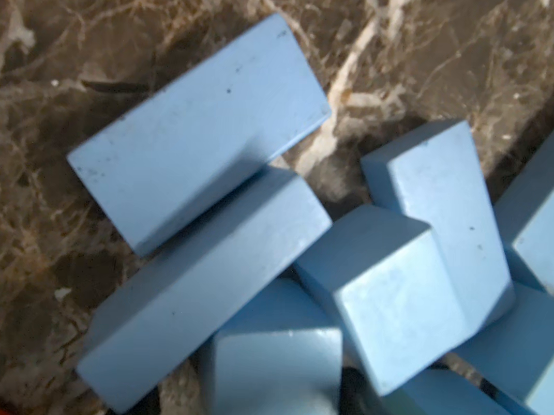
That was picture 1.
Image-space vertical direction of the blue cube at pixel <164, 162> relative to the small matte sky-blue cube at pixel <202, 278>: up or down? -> up
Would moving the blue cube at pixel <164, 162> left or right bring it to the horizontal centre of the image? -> right
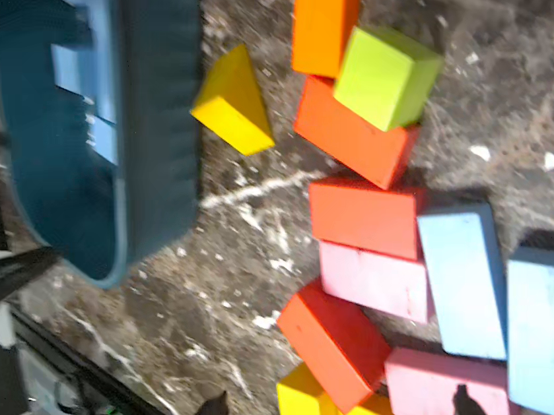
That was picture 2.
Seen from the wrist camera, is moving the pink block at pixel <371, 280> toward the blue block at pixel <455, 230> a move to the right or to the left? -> right
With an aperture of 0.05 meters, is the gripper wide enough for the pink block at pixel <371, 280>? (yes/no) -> yes
